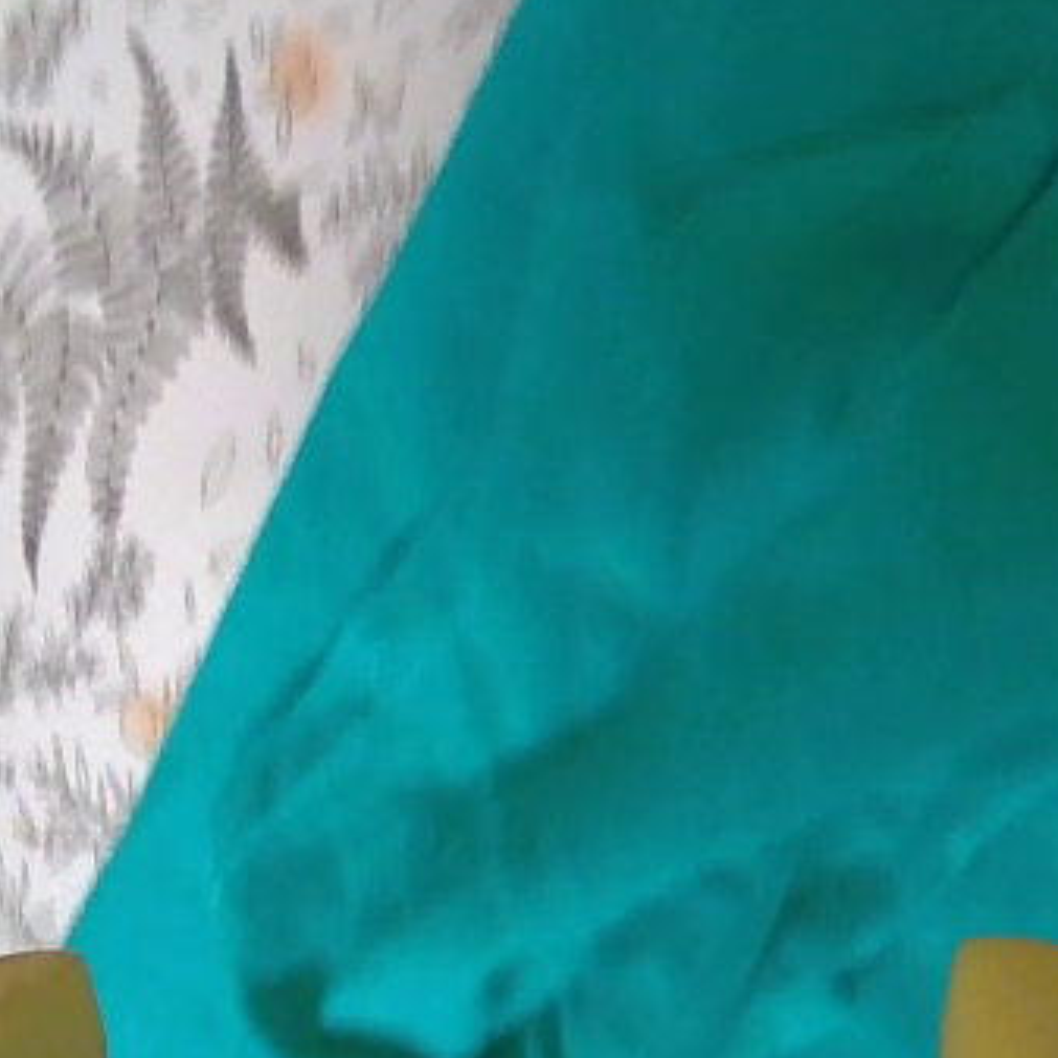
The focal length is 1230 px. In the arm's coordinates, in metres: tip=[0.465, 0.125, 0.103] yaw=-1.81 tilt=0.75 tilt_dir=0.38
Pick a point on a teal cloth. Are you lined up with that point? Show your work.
Teal cloth: pixel (893, 491)
Going straight down, the gripper lands at: (792, 885)
Gap right in the picture ≈ 0.013 m
Gap up in the picture ≈ 0.051 m
Picture right, in the arm's axes = (cos(yaw), sin(yaw)) = (cos(-1.81), sin(-1.81)) = (-0.237, -0.972)
Picture up, in the arm's axes = (-sin(yaw), cos(yaw)) = (0.972, -0.237)
Move = gap right · picture right + gap up · picture up = 0.013 · (-0.237, -0.972) + 0.051 · (0.972, -0.237) = (0.046, -0.025) m
Goal = tip + move = (0.465, 0.125) + (0.046, -0.025) = (0.511, 0.100) m
Distance to move = √(0.046² + (-0.025)²) = 0.052 m
Lined up (within 0.02 m)? 0.052 ≥ 0.02, so no
